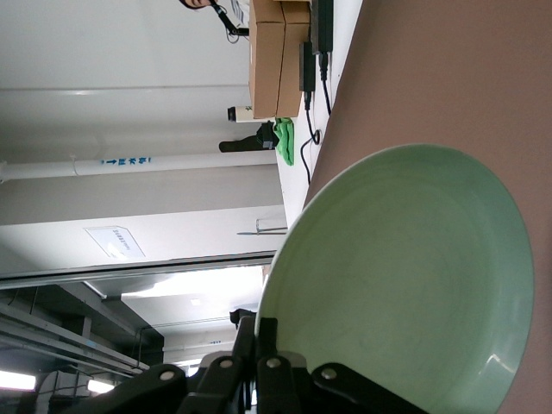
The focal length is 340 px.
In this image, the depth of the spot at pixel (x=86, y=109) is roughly 2.7m.
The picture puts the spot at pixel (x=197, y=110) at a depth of 2.9m.
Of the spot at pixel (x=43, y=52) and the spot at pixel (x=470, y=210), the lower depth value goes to the spot at pixel (x=470, y=210).
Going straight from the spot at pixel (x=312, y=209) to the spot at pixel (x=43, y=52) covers 3.0m.
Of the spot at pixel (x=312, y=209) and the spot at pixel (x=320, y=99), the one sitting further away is the spot at pixel (x=320, y=99).
